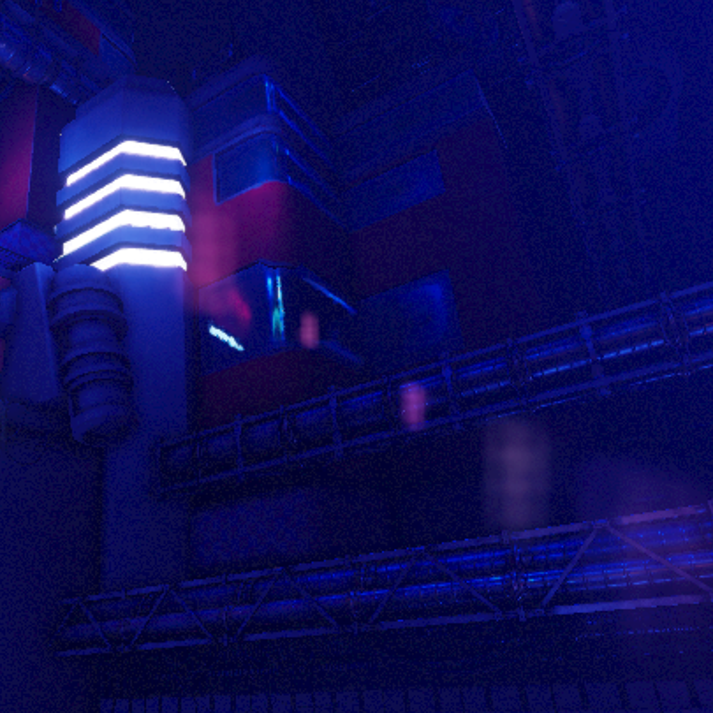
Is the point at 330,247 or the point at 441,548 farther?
the point at 330,247

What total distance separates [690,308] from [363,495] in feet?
54.6

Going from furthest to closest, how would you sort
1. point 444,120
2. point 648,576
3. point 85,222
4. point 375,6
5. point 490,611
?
1. point 375,6
2. point 444,120
3. point 85,222
4. point 490,611
5. point 648,576

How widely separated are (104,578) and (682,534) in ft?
76.0

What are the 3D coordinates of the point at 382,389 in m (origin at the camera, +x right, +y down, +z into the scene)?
(1.05, 1.35, 22.59)

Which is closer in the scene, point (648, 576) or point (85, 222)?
point (648, 576)

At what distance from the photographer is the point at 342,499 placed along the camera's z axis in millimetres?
26079

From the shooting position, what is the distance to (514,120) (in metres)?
55.8

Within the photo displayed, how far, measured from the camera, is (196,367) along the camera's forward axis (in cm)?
3053

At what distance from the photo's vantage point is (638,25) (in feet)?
106

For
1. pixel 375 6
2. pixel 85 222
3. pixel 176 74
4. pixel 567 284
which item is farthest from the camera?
pixel 176 74

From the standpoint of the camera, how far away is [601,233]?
2796 cm

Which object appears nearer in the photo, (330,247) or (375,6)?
(330,247)

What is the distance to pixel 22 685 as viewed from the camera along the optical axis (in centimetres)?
2136

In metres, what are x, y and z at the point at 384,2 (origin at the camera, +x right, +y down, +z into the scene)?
(2.72, -34.40, 55.22)

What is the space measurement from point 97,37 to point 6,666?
44264mm

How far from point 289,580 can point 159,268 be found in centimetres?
2016

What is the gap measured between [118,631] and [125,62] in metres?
44.8

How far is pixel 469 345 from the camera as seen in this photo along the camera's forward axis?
31.6m

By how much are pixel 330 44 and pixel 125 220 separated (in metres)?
34.8

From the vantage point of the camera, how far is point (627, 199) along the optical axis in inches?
977

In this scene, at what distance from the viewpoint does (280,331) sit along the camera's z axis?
1134 inches

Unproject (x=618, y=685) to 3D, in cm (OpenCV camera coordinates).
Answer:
(678, 852, 1451)
